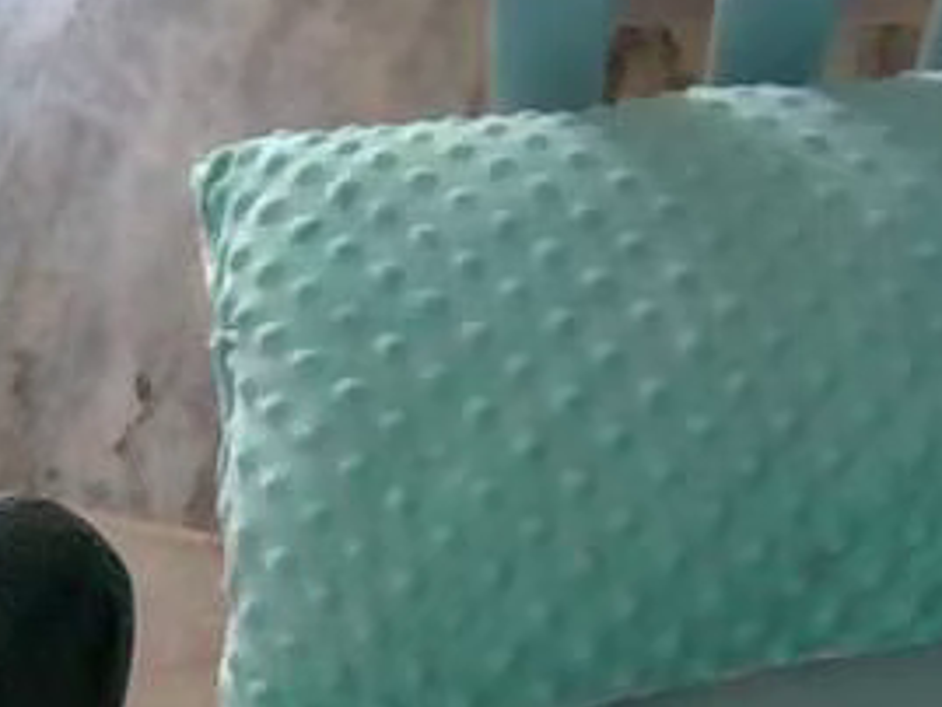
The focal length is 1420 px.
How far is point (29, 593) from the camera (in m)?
0.09
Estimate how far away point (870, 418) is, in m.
0.46
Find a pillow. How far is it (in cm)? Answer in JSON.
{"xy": [814, 365], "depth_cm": 46.8}
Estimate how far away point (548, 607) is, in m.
0.46
